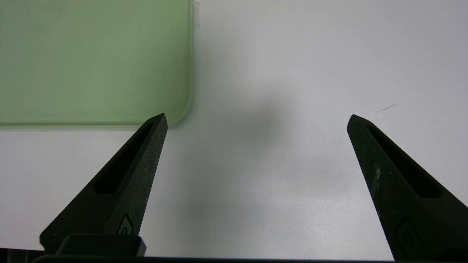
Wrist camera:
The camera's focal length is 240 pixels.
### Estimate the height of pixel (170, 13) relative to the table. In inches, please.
~0.0 inches

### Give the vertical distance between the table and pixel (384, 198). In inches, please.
~6.2 inches

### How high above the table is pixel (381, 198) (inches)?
~6.1 inches

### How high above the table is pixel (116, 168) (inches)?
~6.7 inches

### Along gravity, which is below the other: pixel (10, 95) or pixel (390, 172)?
Pixel (10, 95)

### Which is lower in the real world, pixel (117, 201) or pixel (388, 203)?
Pixel (388, 203)

